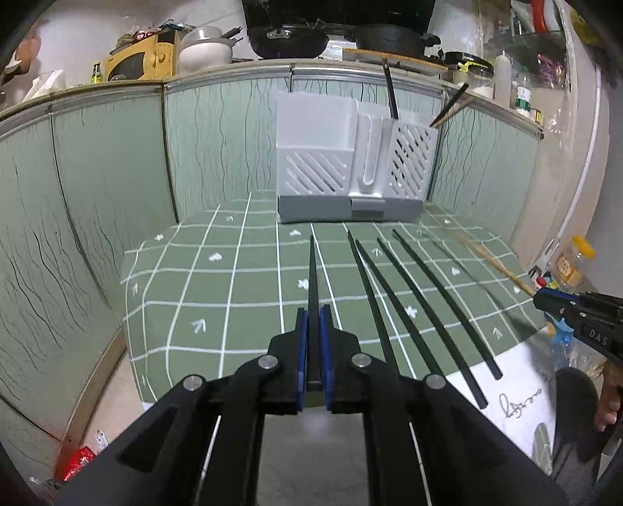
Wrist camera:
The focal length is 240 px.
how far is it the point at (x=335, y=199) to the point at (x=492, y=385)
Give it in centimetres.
29.7
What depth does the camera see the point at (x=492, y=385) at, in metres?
0.140
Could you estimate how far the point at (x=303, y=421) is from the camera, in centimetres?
12.8
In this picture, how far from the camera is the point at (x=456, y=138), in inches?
21.8
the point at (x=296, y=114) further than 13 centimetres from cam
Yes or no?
Yes.
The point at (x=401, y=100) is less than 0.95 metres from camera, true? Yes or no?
Yes.
